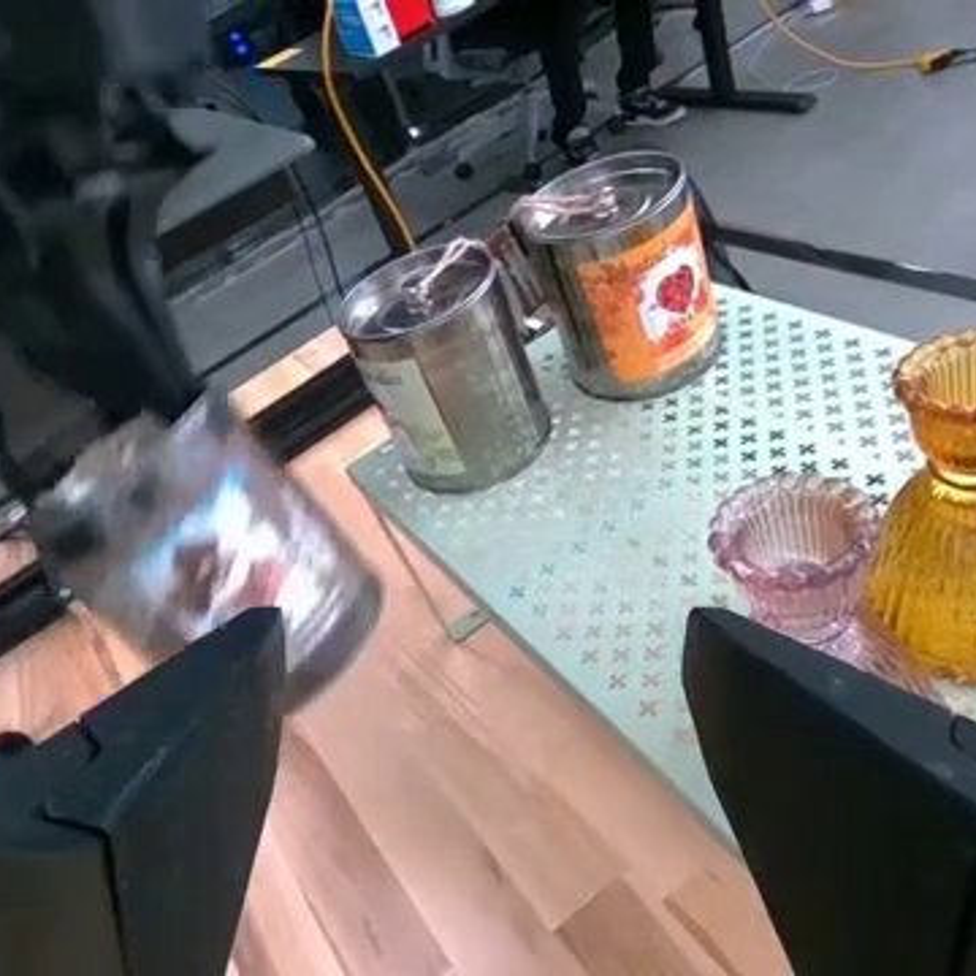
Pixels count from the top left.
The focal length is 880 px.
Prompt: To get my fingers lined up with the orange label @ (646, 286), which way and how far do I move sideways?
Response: 88 mm to the right

